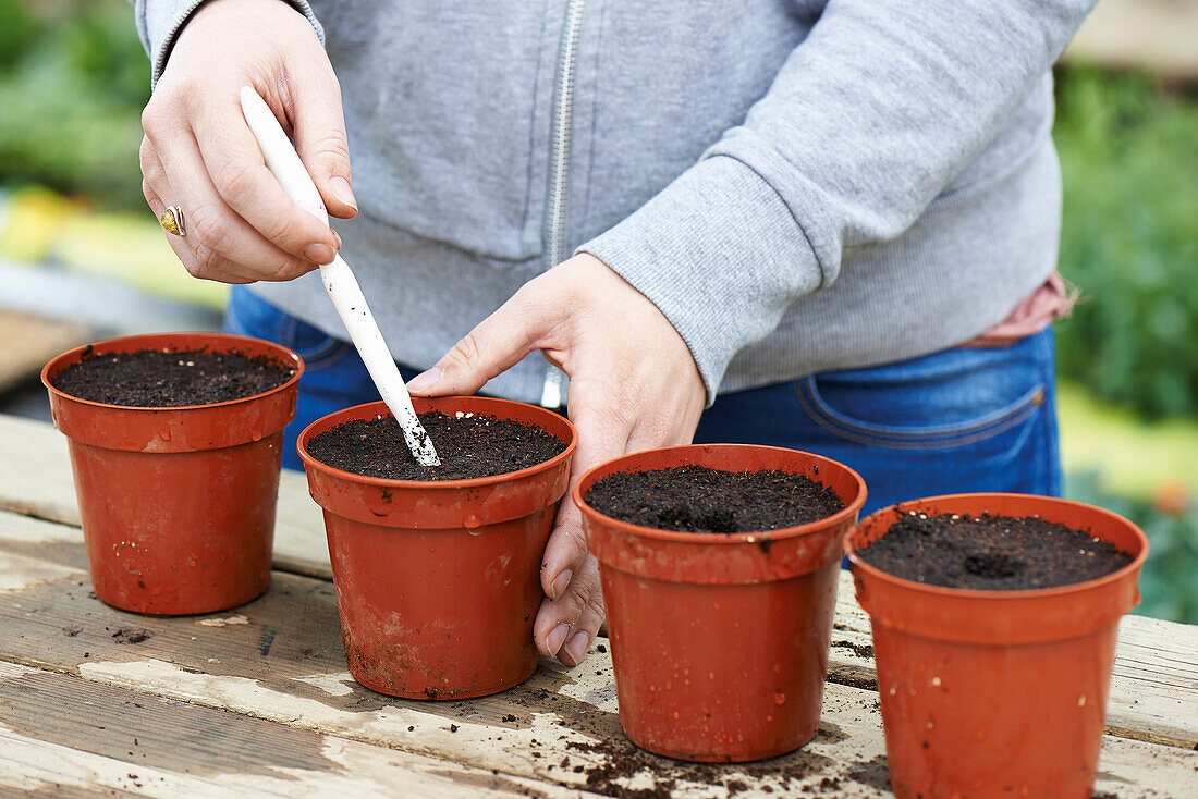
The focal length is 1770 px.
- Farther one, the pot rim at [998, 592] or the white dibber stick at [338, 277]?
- The white dibber stick is the farther one.
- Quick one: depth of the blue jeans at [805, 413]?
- Roughly 91.0 centimeters.
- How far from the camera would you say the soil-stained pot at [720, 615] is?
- It's roughly 63.0 centimeters from the lens.
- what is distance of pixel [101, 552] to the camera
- Approximately 77.2 centimeters.
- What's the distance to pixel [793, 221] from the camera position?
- Approximately 74.2 centimeters.
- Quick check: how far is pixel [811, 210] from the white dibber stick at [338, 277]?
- About 19.7 centimeters, straight-line.
